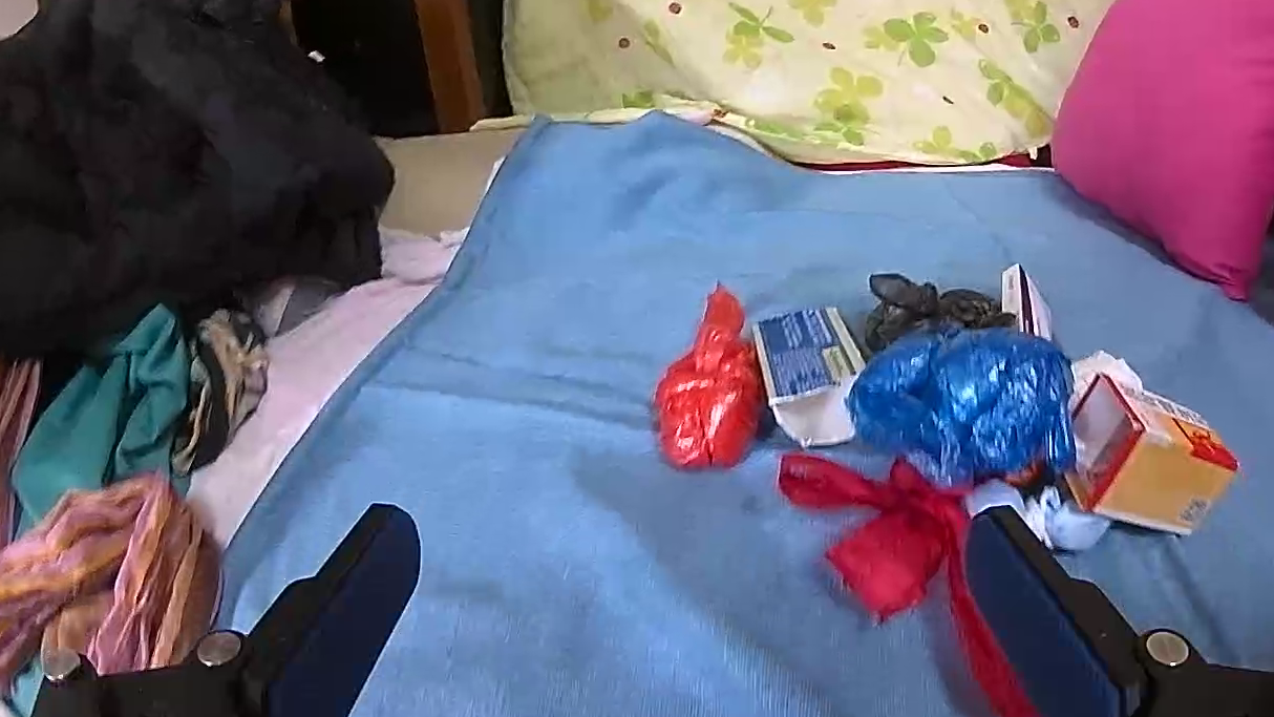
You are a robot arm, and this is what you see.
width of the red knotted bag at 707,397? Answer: 5.6cm
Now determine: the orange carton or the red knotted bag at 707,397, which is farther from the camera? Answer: The red knotted bag
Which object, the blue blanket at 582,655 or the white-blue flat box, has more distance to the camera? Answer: The white-blue flat box
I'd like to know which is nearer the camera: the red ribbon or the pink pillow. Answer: The red ribbon
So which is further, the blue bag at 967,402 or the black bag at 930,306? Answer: The black bag
